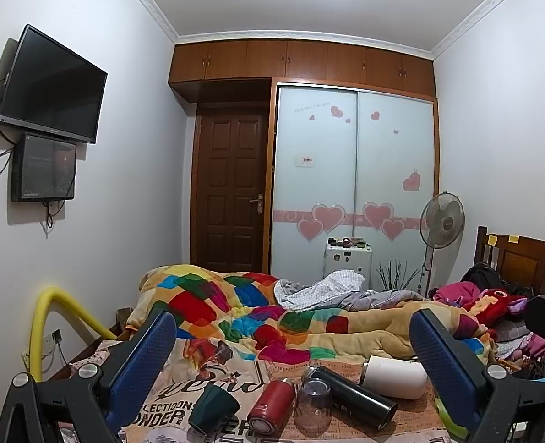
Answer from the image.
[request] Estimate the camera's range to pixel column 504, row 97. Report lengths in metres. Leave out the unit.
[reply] 1.20
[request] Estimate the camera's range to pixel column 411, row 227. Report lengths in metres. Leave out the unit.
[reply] 2.30
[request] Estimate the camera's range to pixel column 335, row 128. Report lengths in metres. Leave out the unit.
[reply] 2.31
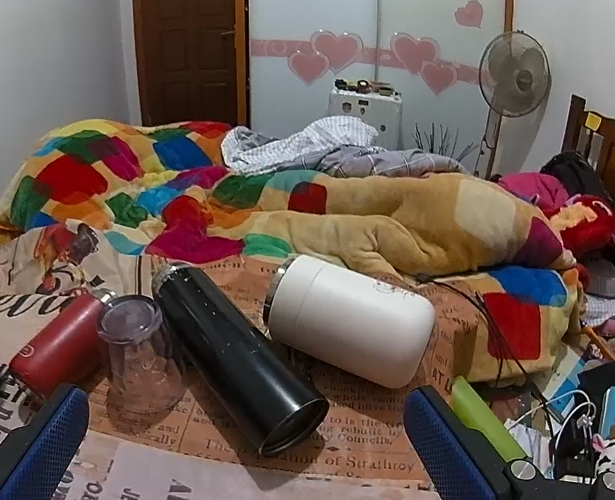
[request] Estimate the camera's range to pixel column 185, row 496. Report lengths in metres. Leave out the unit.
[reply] 0.22
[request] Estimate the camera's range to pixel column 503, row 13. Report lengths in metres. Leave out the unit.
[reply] 1.65
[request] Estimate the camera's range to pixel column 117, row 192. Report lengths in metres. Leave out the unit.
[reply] 0.77
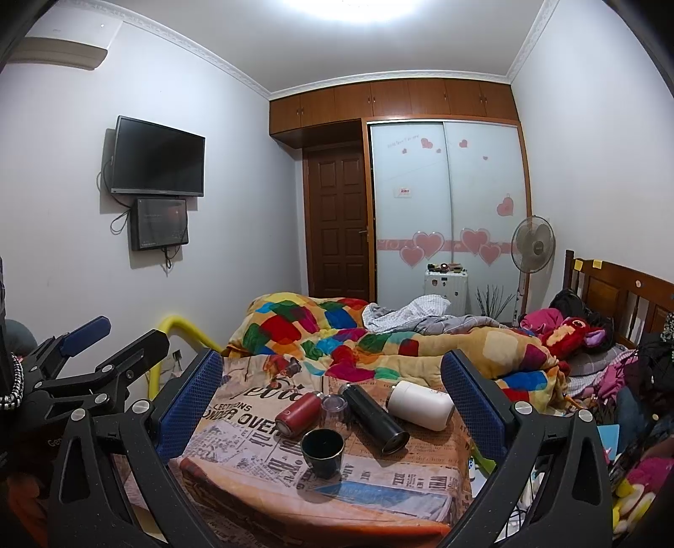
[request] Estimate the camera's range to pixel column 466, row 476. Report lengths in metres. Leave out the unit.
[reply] 0.32
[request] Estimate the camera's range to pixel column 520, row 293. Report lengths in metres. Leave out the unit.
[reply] 1.68
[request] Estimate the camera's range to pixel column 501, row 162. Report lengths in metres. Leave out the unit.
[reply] 1.79
